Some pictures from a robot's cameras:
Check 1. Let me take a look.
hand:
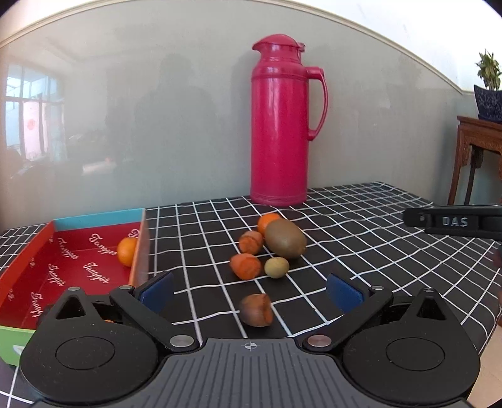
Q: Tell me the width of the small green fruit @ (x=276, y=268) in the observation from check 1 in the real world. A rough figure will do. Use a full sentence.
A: Edge to edge, the small green fruit @ (x=276, y=268) in the observation from check 1 spans 3cm.
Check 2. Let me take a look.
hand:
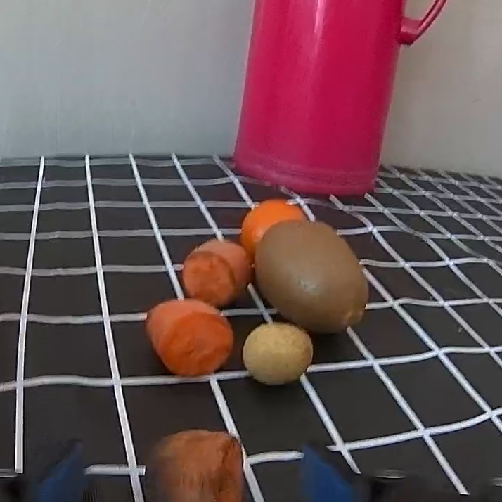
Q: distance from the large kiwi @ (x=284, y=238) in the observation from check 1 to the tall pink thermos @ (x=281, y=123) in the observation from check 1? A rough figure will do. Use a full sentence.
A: The distance of the large kiwi @ (x=284, y=238) in the observation from check 1 from the tall pink thermos @ (x=281, y=123) in the observation from check 1 is about 27cm.
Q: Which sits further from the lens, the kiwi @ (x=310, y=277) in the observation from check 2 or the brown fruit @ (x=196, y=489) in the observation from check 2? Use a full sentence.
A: Given the brown fruit @ (x=196, y=489) in the observation from check 2 and the kiwi @ (x=310, y=277) in the observation from check 2, the farther one from the lens is the kiwi.
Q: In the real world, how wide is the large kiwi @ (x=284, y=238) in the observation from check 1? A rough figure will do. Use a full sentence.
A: From the image, the width of the large kiwi @ (x=284, y=238) in the observation from check 1 is estimated at 6cm.
